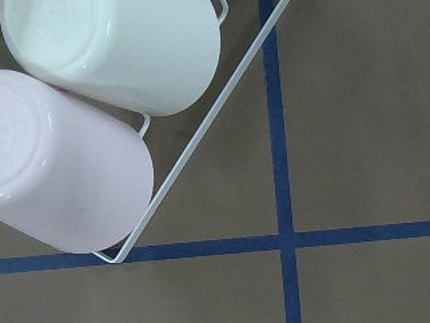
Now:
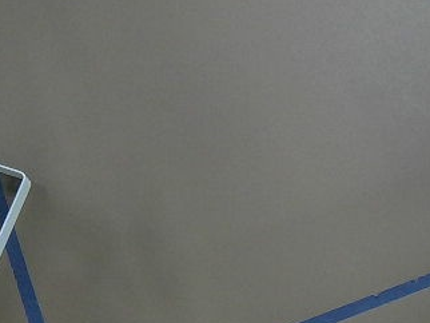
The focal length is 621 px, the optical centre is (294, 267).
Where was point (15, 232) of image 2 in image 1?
[275, 29]
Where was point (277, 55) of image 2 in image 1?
out of view
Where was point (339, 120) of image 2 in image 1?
out of view
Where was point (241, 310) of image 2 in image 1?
out of view
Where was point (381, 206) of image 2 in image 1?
out of view
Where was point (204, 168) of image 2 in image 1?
out of view
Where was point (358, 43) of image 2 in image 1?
out of view
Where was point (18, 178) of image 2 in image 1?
out of view
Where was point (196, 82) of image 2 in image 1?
out of view
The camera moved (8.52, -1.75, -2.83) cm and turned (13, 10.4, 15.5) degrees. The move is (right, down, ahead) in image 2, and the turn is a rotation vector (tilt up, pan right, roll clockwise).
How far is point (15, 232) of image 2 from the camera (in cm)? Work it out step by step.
Same point in image 1: (275, 29)
Lens distortion: small
Corrected for the turn = (275, 29) rotated by (-13, -10.4, -15.5) degrees = (122, 202)
Disparity in x = 122 − 15 = 107 px
Pixels from centre = 122 − 294 = -172 px
Depth = (focal length × move right − pixels from centre × move ahead) / disparity = (621 × 8.52 − (-172) × (-2.83)) / 107 = (5290.92 − 486.76) / 107 = 4804.16 / 107 = 44.9 cm
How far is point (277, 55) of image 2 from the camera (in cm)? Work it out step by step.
Same point in image 1: out of view, so can't triangulate
Depth ≈ 50.6 cm
